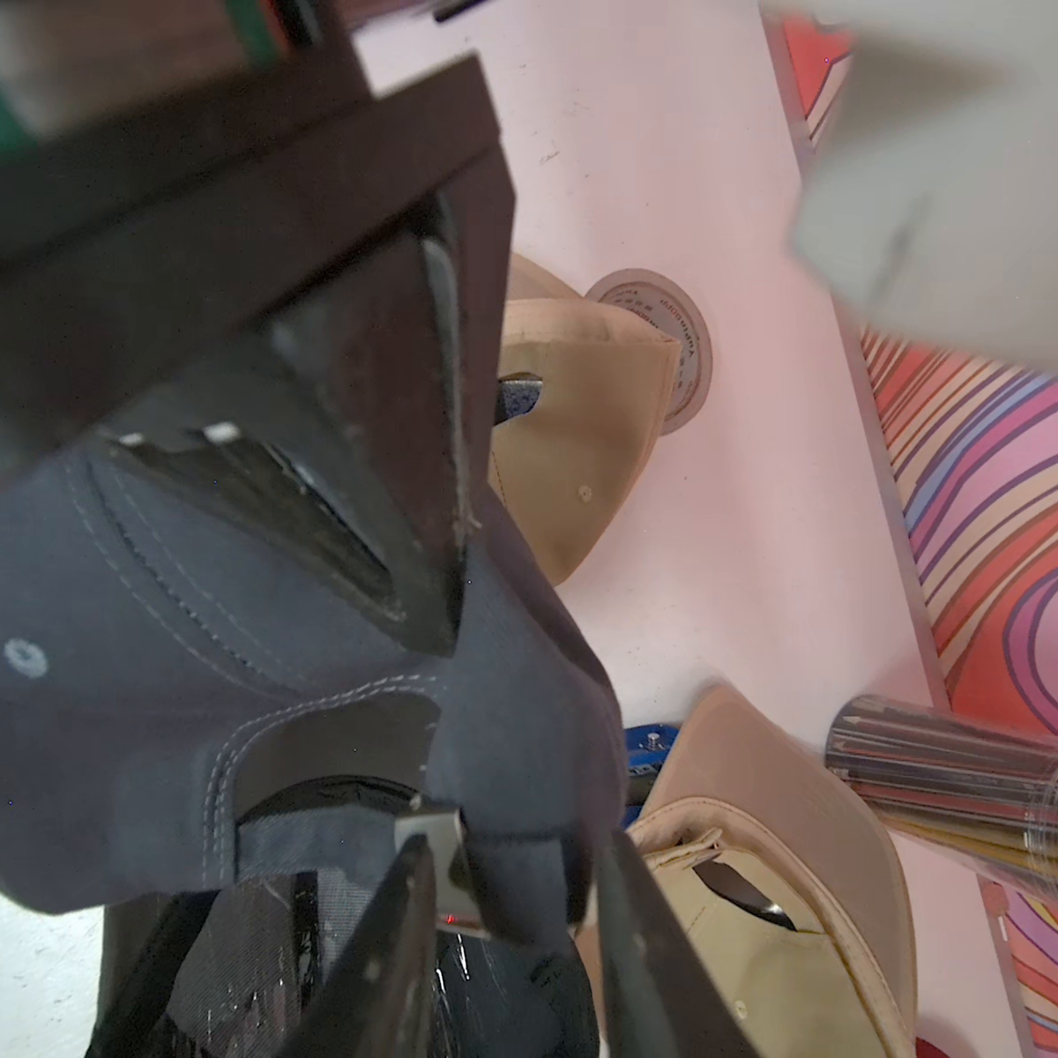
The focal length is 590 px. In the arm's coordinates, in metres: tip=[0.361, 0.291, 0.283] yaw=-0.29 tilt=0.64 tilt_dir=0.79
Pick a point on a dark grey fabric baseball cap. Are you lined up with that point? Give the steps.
Dark grey fabric baseball cap: at (125, 644)
Where the gripper would land if lowered straight down: (527, 866)
Error right in the picture ≈ -0.070 m
Error up in the picture ≈ 0.030 m
Picture right, in the arm's axes = (cos(yaw), sin(yaw)) = (cos(-0.29), sin(-0.29)) = (0.958, -0.286)
Picture up, in the arm's axes = (-sin(yaw), cos(yaw)) = (0.286, 0.958)
Move = error right * picture right + error up * picture up = -0.070 * (0.958, -0.286) + 0.030 * (0.286, 0.958) = (-0.058, 0.049) m
Target = tip + move = (0.361, 0.291) + (-0.058, 0.049) = (0.303, 0.340) m
Length of the move = sqrt((-0.058)^2 + 0.049^2) = 0.076 m
Lined up (within 0.02 m)? 0.076 >= 0.02, so no
